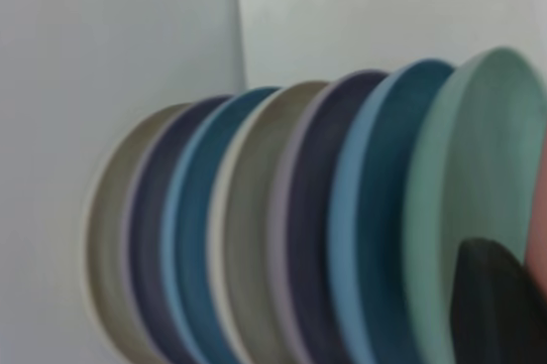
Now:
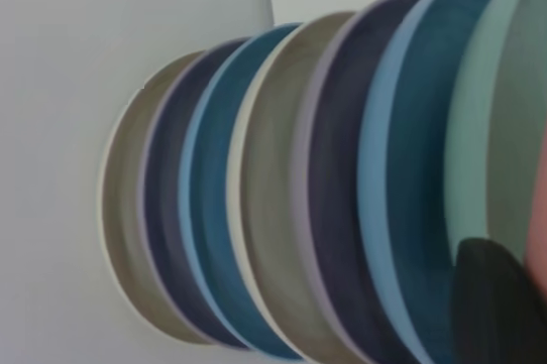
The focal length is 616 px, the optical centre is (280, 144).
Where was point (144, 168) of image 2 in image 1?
[128, 212]
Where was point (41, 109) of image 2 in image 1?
[30, 152]
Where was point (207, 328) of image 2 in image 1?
out of view
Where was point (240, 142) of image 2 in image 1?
[223, 192]
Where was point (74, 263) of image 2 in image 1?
[49, 300]
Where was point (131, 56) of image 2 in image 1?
[116, 106]
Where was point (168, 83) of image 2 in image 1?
[152, 133]
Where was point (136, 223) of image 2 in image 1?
[115, 263]
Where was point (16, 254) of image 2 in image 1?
out of view
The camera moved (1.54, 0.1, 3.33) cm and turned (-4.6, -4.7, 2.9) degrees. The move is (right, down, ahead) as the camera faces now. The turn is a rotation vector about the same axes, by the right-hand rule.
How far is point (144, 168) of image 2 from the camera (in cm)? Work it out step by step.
In image 1: (128, 212)
Lens distortion: small
With the camera's turn undone = (128, 212) rotated by (4.6, 4.7, -2.9) degrees = (184, 168)
Shift in x = 184 - 144 = 40 px
Pixels from centre = 184 - 280 = -96 px
Depth = (focal length * move right - pixels from centre * move ahead) / shift = (616 * 1.54 - (-96) * 3.33) / 40 = (948.64 - (-319.68)) / 40 = 1268.32 / 40 = 31.7 cm
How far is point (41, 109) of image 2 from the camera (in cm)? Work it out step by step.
In image 1: (30, 152)
Lens distortion: small
With the camera's turn undone = (30, 152) rotated by (4.6, 4.7, -2.9) degrees = (86, 114)
Shift in x = 86 - 41 = 45 px
Pixels from centre = 86 - 280 = -194 px
Depth = (focal length * move right - pixels from centre * move ahead) / shift = (616 * 1.54 - (-194) * 3.33) / 45 = (948.64 - (-646.02)) / 45 = 1594.66 / 45 = 35.4 cm
